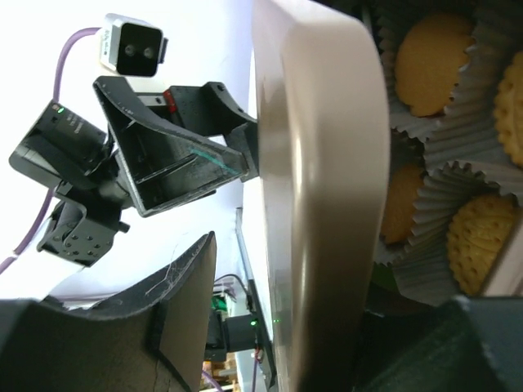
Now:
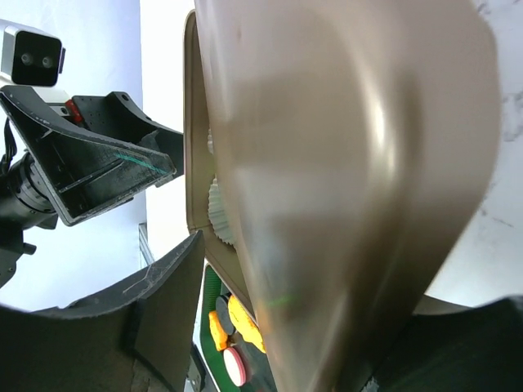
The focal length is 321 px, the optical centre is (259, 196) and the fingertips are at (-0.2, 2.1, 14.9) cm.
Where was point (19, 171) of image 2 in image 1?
[115, 157]
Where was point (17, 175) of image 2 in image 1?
[114, 160]
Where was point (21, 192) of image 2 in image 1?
[118, 176]
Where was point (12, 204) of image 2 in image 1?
[112, 186]
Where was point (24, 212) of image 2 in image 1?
[121, 195]
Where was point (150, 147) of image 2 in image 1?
[236, 141]
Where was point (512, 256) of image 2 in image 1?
out of view
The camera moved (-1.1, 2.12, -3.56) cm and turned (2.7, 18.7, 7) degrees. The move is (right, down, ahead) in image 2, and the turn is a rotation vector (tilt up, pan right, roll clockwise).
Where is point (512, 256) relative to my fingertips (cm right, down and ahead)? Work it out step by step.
Same point in image 1: out of view, so can't triangulate
Depth by eye ≈ 12.9 cm
Right of the camera = (x - centre x) × depth / focal length = (512 - 259) × 12.9 / 321 = 10.2 cm
Down from the camera = (y - centre y) × depth / focal length = (256 - 196) × 12.9 / 321 = 2.4 cm
Offset = (right, down, depth) - fingertips = (10.2, 2.4, 12.9) - (-0.2, 2.1, 14.9) = (10.4, 0.3, -2.0) cm
Is that point where the fingertips would close? no
